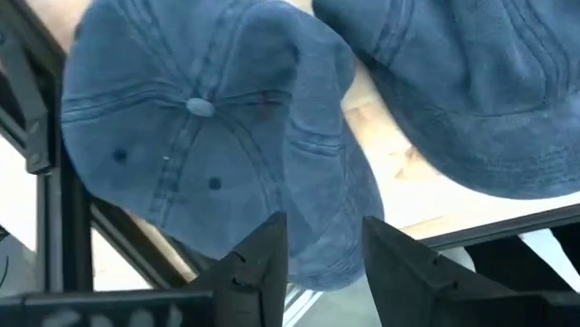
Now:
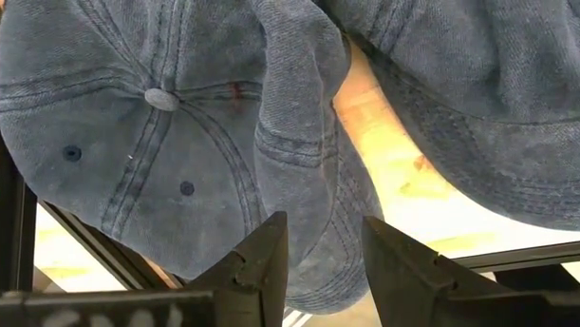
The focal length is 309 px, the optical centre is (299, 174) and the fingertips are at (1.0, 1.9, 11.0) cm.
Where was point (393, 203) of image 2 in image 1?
[389, 186]
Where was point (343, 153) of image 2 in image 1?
[349, 146]
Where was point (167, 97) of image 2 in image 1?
[207, 105]
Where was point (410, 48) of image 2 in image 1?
[404, 61]
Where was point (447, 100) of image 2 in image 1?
[433, 99]
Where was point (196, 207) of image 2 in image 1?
[224, 198]
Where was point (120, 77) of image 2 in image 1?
[163, 89]
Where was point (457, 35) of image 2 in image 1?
[438, 51]
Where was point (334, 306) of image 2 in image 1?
[343, 282]
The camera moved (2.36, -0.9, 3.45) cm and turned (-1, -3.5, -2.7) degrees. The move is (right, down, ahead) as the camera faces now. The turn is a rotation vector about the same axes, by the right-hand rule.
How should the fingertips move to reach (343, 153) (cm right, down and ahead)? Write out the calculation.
Same point in image 1: (349, 146)
Lens distortion: small
Without the rotation = (349, 146) rotated by (1, 3.5, 2.7) degrees = (370, 143)
Disparity in x = 370 - 343 = 27 px
Pixels from centre = 370 - 299 = 71 px
Depth = (focal length * move right - pixels from centre * move ahead) / disparity = (309 * 2.36 - 71 * 3.45) / 27 = (729.24 - 244.95) / 27 = 484.29 / 27 = 17.9 cm
Right of the camera = (x - centre x) * depth / focal length = (343 - 299) * 17.9 / 309 = 2.5 cm
Down from the camera = (y - centre y) * depth / focal length = (153 - 174) * 17.9 / 309 = -1.2 cm
Offset = (right, down, depth) - fingertips = (2.5, -1.2, 17.9) - (1.0, 1.9, 11.0) = (1.5, -3.1, 6.9) cm
Between the fingers? no
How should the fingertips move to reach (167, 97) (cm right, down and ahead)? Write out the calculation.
Same point in image 1: (207, 105)
Lens distortion: small
Without the rotation = (207, 105) rotated by (1, 3.5, 2.7) degrees = (230, 97)
Disparity in x = 230 - 167 = 63 px
Pixels from centre = 230 - 299 = -69 px
Depth = (focal length * move right - pixels from centre * move ahead) / disparity = (309 * 2.36 - (-69) * 3.45) / 63 = (729.24 - (-238.05)) / 63 = 967.29 / 63 = 15.4 cm
Right of the camera = (x - centre x) * depth / focal length = (167 - 299) * 15.4 / 309 = -6.6 cm
Down from the camera = (y - centre y) * depth / focal length = (97 - 174) * 15.4 / 309 = -3.8 cm
Offset = (right, down, depth) - fingertips = (-6.6, -3.8, 15.4) - (1.0, 1.9, 11.0) = (-7.6, -5.7, 4.4) cm
Between the fingers? no
